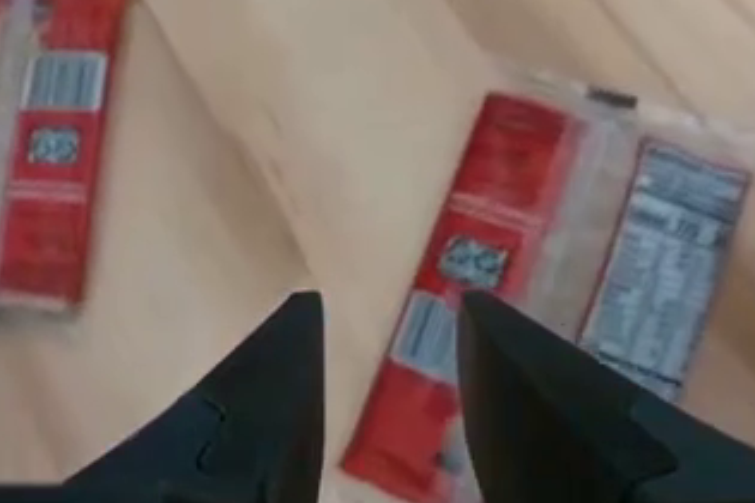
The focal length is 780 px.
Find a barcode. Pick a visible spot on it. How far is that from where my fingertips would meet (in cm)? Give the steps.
Where the fingertips would meet: pixel (399, 321), depth ≈ 10.9 cm
Barcode: pixel (68, 77), depth ≈ 36.1 cm
Forward = object depth - fingertip depth = 36.1 - 10.9 = 25.2 cm
Right of the fingertips ≈ -12.9 cm
Down from the fingertips ≈ -7.0 cm
Straight-line distance = √(forward² + right² + down²) = √(25.2² + (-12.9)² + (-7.0)²) = 29.2 cm
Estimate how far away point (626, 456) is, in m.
0.06
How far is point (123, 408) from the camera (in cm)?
32.9
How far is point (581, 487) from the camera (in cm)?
6.8
